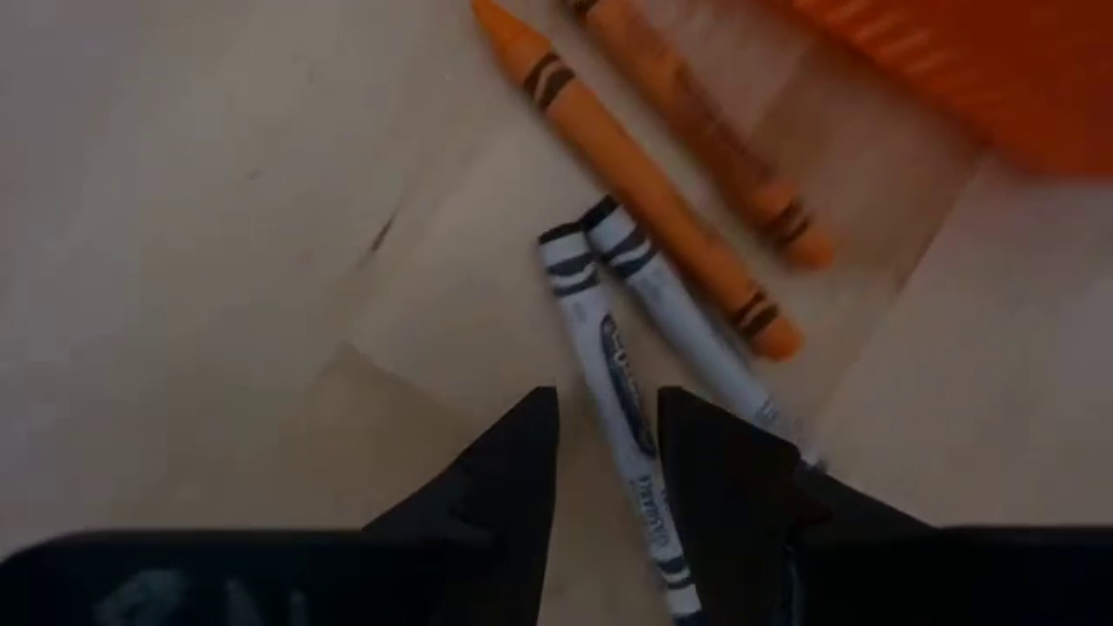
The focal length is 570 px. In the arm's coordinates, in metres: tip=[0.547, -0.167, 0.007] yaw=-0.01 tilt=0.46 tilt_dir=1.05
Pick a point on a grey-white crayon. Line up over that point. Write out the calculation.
Grey-white crayon: pixel (619, 386)
Where the gripper would land: (612, 416)
Offset right in the image ≈ 0.000 m
Offset up in the image ≈ 0.006 m
Image right, in the arm's axes = (cos(yaw), sin(yaw)) = (cos(-0.01), sin(-0.01)) = (1.000, -0.010)
Image up, in the arm's axes = (-sin(yaw), cos(yaw)) = (0.010, 1.000)
Move = offset right * image right + offset up * image up = 0.000 * (1.000, -0.010) + 0.006 * (0.010, 1.000) = (0.000, 0.006) m
Target = tip + move = (0.547, -0.167) + (0.000, 0.006) = (0.547, -0.161) m
Length of the move = sqrt(0.000^2 + 0.006^2) = 0.006 m
Lined up to begin with (within 0.02 m)? 0.006 < 0.02, so yes
